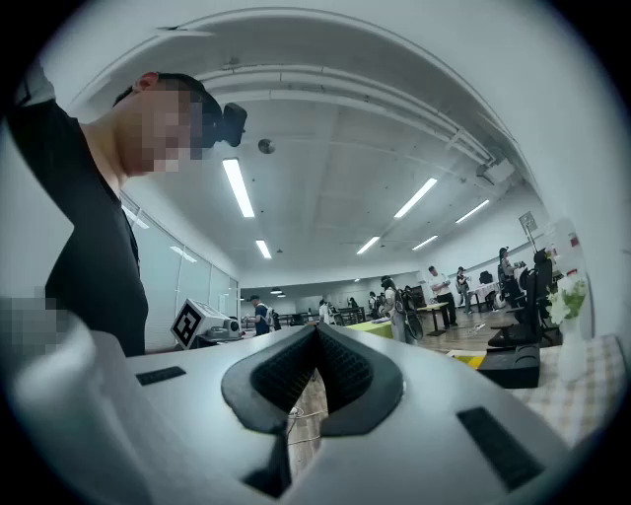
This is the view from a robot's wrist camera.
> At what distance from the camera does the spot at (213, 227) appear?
It's roughly 348 cm from the lens.
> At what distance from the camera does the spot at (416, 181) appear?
It's roughly 305 cm from the lens.
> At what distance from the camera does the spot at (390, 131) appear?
It's roughly 198 cm from the lens.
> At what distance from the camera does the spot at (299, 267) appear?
It's roughly 561 cm from the lens.
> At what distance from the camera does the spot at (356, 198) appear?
It's roughly 366 cm from the lens.
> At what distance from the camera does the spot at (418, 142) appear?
It's roughly 207 cm from the lens.
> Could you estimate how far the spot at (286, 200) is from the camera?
Looks like 351 cm.
